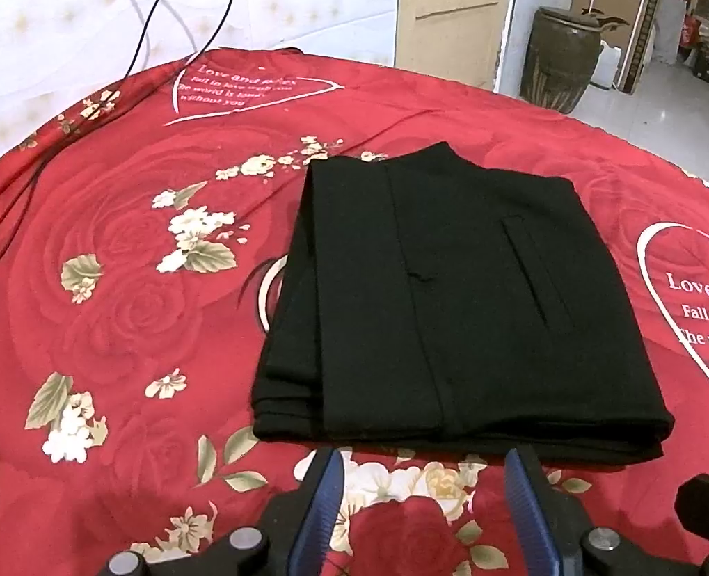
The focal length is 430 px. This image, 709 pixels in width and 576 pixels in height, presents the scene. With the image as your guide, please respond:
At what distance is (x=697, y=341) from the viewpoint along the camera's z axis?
0.213m

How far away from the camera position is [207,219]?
0.303m

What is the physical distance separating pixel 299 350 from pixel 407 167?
164 mm

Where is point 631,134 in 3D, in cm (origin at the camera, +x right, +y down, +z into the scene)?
(130.5, -80.8, 168.7)

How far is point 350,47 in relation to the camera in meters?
0.784

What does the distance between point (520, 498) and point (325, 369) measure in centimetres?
10.7

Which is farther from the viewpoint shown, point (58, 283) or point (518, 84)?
point (518, 84)

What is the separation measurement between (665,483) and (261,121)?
442mm

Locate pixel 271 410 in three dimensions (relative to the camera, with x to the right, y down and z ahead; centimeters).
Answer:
(-3.9, 5.5, 18.8)

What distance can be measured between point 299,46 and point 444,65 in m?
0.671

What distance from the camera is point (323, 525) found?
0.092m

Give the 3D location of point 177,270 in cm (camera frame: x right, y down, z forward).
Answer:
(-11.8, -1.4, 27.0)

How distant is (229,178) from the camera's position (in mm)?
337

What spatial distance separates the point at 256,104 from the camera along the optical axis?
434 millimetres

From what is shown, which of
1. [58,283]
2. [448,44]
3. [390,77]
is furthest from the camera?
[448,44]

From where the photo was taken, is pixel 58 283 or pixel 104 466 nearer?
pixel 104 466

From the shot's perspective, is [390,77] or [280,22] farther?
[280,22]

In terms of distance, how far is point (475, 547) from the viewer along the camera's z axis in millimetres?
153

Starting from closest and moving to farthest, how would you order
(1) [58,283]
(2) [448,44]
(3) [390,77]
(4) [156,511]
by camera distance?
1. (4) [156,511]
2. (1) [58,283]
3. (3) [390,77]
4. (2) [448,44]

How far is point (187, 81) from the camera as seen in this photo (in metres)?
0.464

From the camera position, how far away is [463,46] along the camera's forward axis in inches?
47.86

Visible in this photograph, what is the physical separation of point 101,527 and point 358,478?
0.136 metres

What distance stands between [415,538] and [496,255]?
155 mm
